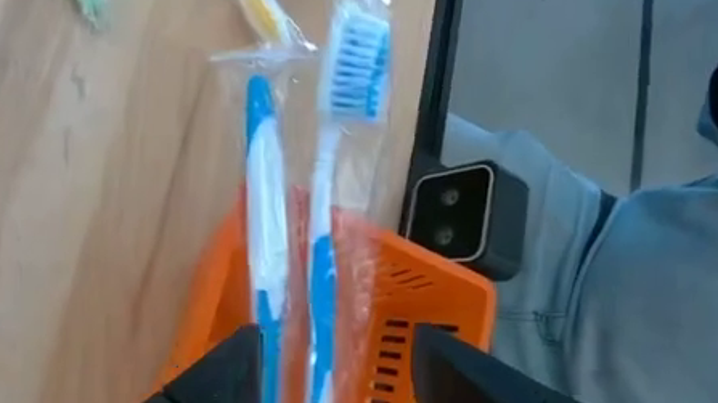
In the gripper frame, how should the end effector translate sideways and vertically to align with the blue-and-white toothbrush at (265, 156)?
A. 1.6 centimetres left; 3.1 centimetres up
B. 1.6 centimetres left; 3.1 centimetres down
A. 1.6 centimetres left; 3.1 centimetres up
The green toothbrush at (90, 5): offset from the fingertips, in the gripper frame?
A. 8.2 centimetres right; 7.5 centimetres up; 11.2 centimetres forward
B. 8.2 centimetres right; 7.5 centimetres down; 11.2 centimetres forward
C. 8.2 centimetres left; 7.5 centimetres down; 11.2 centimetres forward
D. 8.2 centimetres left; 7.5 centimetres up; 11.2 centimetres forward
D. 8.2 centimetres left; 7.5 centimetres up; 11.2 centimetres forward
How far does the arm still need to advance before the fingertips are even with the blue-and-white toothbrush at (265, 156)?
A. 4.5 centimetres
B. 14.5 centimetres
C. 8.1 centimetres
A. 4.5 centimetres
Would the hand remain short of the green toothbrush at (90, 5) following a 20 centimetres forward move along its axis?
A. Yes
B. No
B. No
